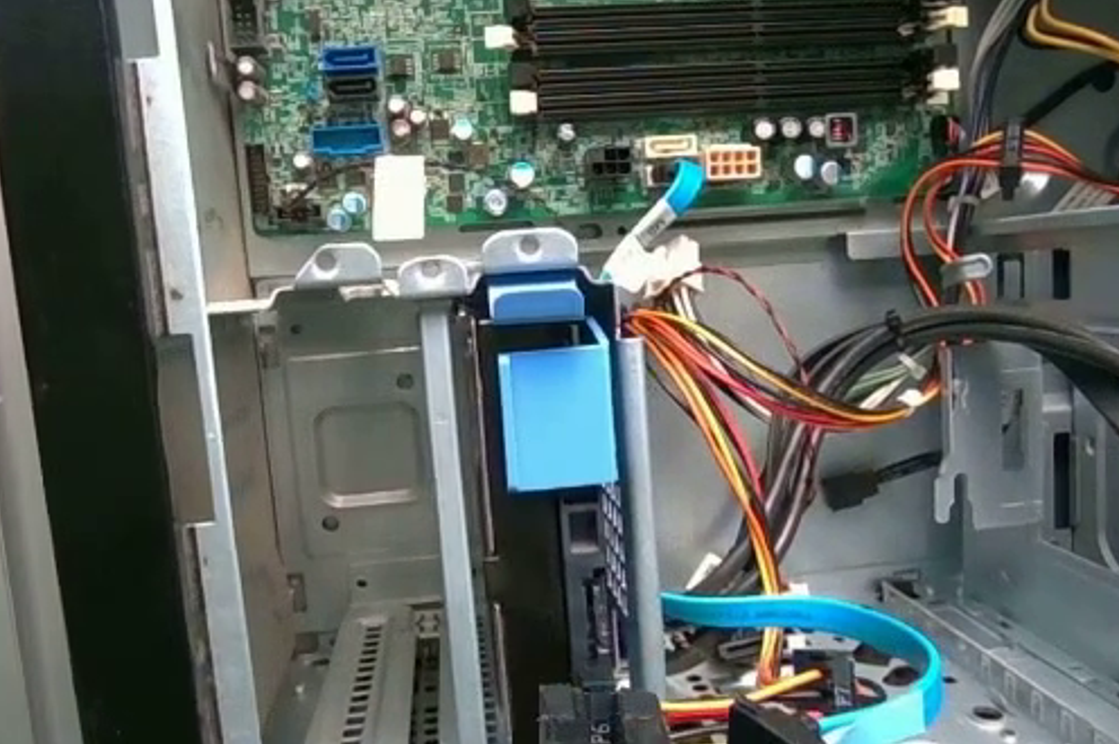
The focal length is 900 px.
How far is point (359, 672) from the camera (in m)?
0.265
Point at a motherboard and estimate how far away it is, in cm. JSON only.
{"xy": [490, 30], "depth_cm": 27.0}
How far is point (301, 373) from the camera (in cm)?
31.0
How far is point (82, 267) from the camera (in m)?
0.137
